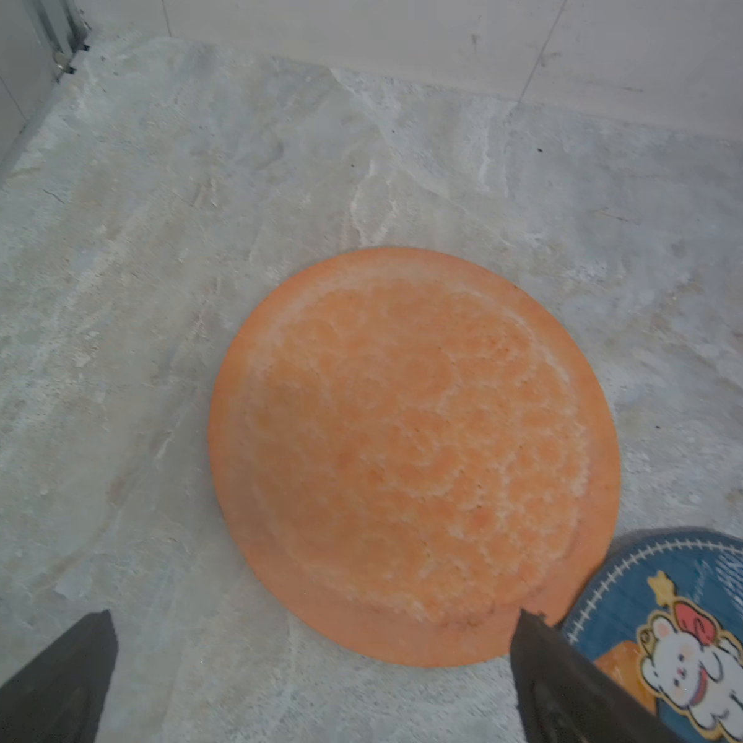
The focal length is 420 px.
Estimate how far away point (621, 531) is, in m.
0.202
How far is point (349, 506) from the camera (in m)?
0.195
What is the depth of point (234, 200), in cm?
26.4
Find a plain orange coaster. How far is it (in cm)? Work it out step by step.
Pixel: (410, 451)
Edges: (236, 335), (589, 578)
Apparent size = sqrt((589 - 236)**2 + (578 - 335)**2) = 429 px
Actual size ~ 20.4 cm
Distance from the camera = focal length * actual size / apparent size = 420 * 20.4 / 429 = 20.0 cm
